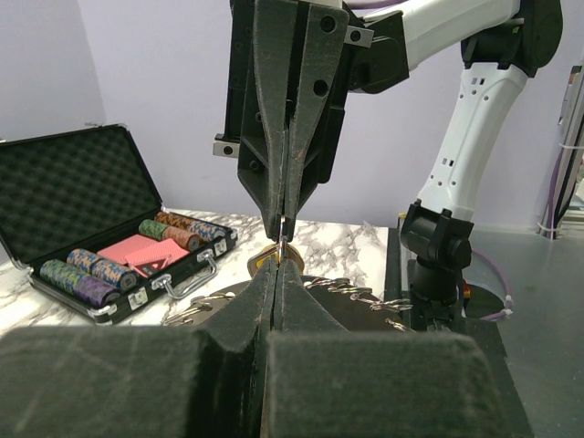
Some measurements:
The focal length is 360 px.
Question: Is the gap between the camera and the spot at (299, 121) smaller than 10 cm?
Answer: no

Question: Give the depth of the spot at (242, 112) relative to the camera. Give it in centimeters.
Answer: approx. 22.8 cm

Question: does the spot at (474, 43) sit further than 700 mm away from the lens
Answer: no

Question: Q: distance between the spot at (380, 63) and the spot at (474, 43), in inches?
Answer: approx. 8.3 in

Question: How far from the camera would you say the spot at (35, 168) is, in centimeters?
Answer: approx. 62.5 cm

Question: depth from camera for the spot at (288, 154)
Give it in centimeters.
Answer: approx. 17.7 cm

